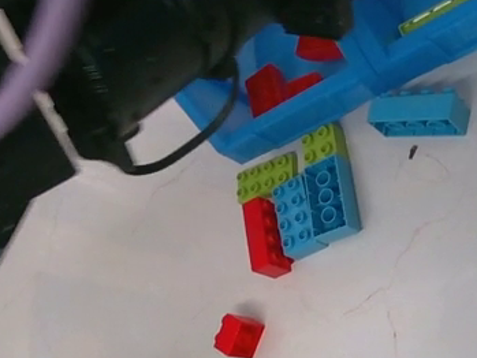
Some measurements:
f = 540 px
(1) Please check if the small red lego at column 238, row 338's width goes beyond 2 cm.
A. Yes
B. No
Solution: A
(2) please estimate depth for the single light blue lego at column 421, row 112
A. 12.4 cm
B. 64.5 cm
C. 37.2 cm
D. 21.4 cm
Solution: C
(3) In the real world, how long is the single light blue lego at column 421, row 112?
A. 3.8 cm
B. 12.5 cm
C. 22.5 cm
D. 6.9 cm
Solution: D
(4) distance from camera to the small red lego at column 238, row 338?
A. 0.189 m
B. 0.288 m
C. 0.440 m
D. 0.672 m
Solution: C
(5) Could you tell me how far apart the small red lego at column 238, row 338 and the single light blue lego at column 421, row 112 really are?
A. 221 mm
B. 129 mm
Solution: A
